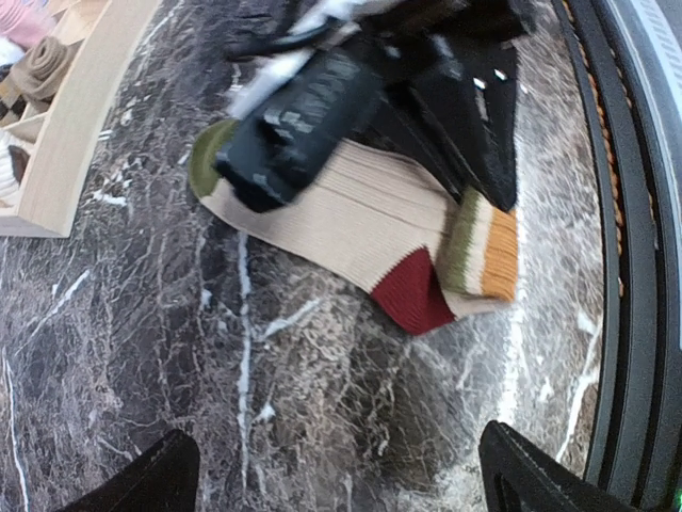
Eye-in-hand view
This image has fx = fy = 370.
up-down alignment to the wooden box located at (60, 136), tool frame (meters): 0.08 up
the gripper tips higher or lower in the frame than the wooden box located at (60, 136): lower
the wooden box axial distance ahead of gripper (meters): 0.16
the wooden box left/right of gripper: left
